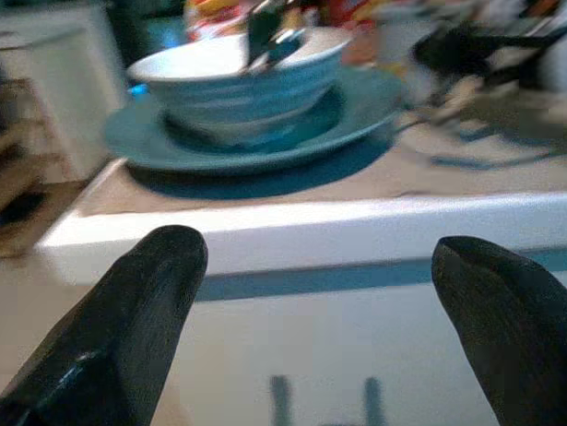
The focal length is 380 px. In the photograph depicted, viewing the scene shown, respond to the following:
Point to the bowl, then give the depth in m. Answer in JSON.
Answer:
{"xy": [236, 77], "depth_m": 0.218}

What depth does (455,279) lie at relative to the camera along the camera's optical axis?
9.1 centimetres

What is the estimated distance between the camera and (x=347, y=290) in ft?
0.88

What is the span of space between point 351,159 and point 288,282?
9.8 centimetres

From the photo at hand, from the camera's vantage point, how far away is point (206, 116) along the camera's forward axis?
0.831 feet

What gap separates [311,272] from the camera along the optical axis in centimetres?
26.0

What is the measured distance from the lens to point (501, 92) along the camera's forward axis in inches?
13.54

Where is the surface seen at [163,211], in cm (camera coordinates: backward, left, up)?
(-23.6, 7.5, 0.1)

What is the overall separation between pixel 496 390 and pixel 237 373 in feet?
0.98

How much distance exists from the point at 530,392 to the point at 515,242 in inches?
7.23

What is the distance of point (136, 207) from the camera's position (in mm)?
243

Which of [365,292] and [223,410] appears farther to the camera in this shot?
[223,410]

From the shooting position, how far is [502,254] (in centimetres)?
8.2

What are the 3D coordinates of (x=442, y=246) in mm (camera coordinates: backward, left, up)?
(-98, -42, -9)

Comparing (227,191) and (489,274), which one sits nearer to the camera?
(489,274)

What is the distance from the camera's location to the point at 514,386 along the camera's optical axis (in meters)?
0.07

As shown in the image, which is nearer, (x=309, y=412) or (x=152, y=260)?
(x=152, y=260)
